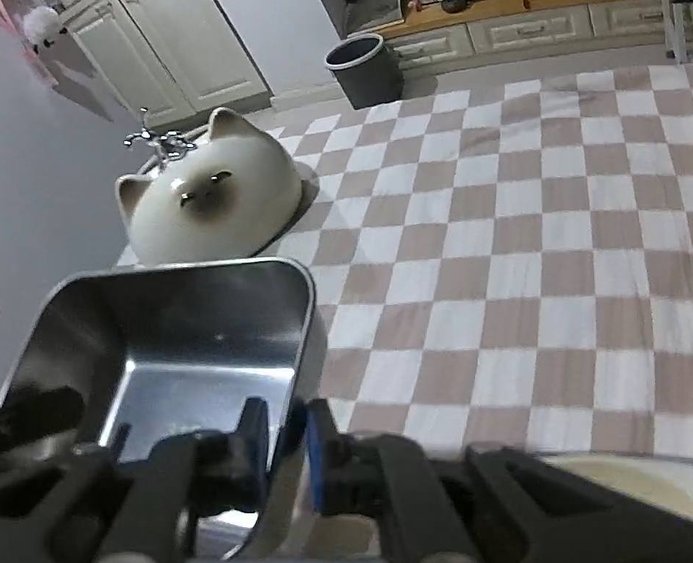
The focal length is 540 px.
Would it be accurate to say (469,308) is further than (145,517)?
Yes

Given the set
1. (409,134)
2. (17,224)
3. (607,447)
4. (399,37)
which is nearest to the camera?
(607,447)

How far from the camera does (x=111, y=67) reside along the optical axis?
2404mm

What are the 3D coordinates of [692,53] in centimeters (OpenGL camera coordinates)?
(124.3, 79.6, -151.2)

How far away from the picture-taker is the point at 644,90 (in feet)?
1.408

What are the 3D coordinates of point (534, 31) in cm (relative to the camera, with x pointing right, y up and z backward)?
(71.3, 91.3, -177.6)

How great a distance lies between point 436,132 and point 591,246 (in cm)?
21.0

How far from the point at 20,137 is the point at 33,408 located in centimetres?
96.9

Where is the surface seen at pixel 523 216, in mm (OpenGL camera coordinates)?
(135, 49, -398)

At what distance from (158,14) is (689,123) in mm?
2314

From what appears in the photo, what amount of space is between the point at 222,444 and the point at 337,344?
292 mm

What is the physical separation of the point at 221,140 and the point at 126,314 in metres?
0.283

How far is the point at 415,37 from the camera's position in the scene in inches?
76.63

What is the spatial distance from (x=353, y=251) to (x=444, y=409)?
0.558 ft

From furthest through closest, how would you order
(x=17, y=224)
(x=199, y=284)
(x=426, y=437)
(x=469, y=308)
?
(x=17, y=224)
(x=469, y=308)
(x=426, y=437)
(x=199, y=284)

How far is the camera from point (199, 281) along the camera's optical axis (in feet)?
0.649

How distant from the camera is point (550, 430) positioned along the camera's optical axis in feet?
0.936

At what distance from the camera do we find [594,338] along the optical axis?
0.311 meters

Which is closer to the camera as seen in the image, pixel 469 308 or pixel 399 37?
pixel 469 308

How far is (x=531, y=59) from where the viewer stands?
6.124ft

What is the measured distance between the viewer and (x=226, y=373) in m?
0.205

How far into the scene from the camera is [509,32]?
181.2cm
